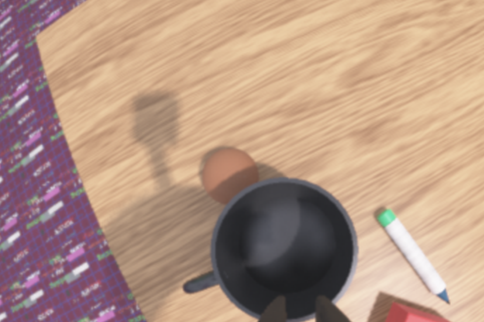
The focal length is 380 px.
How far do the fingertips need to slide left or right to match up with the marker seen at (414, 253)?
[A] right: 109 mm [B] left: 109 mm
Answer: A
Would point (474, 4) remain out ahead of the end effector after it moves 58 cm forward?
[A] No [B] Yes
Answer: A
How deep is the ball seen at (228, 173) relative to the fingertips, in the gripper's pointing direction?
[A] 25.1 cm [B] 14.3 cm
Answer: B
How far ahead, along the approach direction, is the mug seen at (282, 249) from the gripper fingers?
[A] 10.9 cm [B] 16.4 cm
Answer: B
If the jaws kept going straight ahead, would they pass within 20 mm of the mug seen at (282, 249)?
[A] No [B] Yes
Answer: A
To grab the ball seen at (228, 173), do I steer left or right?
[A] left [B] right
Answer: A
